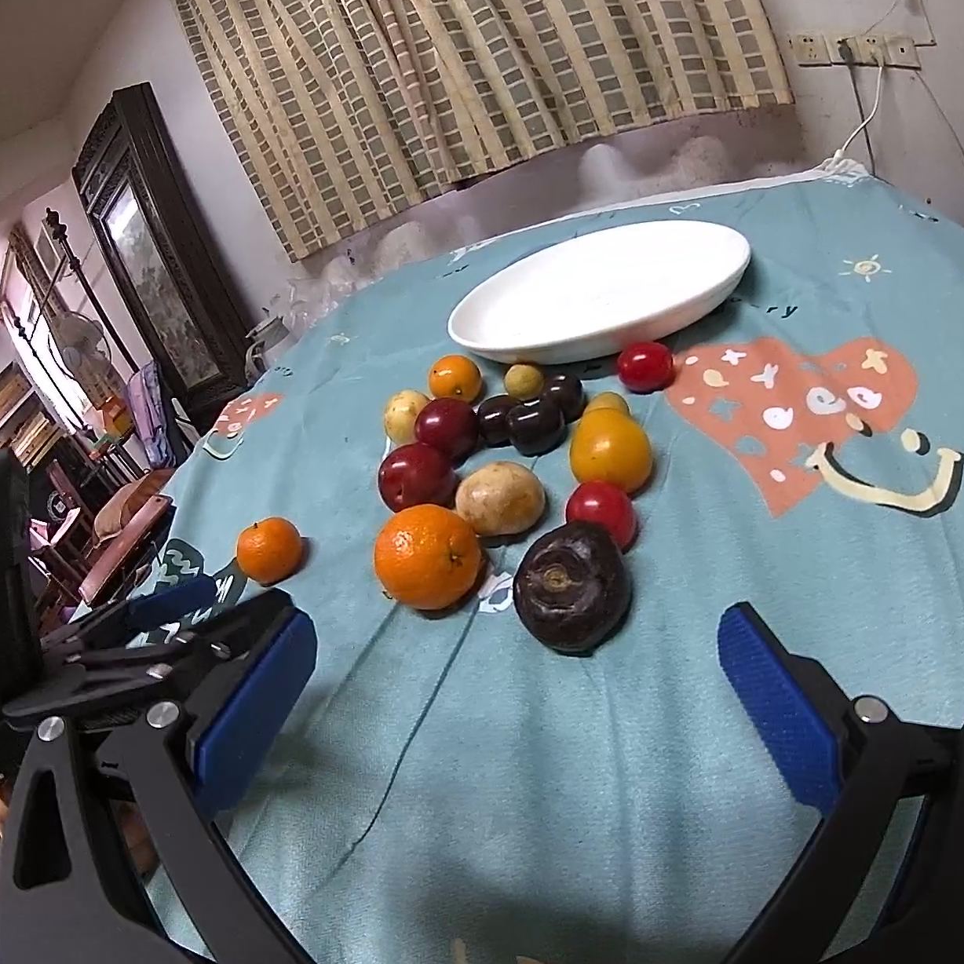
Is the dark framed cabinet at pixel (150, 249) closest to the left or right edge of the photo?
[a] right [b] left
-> [b] left
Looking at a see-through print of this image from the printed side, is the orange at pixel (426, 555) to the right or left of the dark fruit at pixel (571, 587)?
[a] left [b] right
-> [a] left
